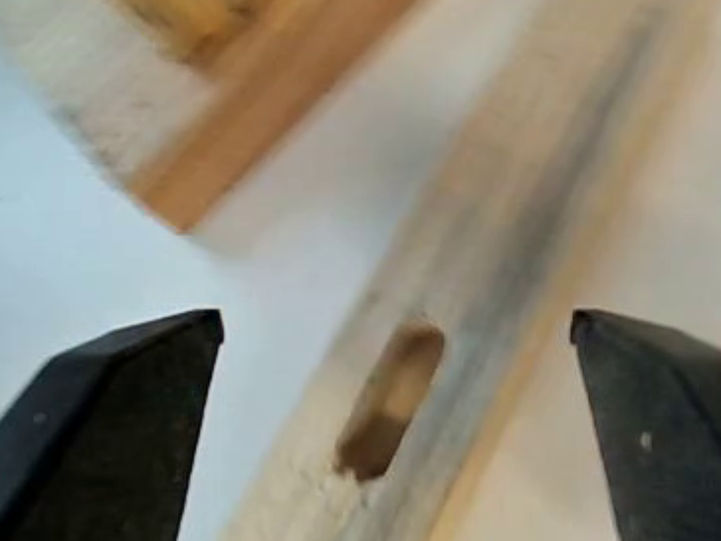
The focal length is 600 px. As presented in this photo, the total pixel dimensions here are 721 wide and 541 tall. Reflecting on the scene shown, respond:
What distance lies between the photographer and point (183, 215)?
170mm

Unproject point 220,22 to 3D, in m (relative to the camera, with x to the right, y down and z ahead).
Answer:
(-0.037, -0.066, 0.167)

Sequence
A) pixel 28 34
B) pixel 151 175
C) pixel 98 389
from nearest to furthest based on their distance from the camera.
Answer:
pixel 98 389 < pixel 151 175 < pixel 28 34

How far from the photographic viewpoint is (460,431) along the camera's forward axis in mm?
111

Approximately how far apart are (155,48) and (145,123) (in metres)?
0.024

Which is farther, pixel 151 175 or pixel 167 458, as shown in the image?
pixel 151 175

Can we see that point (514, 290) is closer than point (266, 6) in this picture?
Yes

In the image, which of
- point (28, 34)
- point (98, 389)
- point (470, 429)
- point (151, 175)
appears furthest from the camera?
point (28, 34)

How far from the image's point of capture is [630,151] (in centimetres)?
12.5

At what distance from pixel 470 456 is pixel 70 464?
0.231 ft

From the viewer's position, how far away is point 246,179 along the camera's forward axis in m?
0.174

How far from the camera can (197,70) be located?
16.3cm

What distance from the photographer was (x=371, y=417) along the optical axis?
4.71 inches

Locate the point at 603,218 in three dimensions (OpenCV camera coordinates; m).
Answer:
(0.051, -0.011, 0.122)

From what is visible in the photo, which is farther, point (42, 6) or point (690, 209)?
point (42, 6)

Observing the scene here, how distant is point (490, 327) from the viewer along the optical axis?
11.6cm

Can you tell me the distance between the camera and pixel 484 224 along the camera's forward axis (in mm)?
125

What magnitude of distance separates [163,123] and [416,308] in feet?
0.275

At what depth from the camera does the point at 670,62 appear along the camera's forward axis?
0.133m

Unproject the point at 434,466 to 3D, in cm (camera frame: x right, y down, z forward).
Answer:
(1.4, 3.7, 11.1)

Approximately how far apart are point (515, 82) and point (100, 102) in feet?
0.364

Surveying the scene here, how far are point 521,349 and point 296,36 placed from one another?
0.328 ft
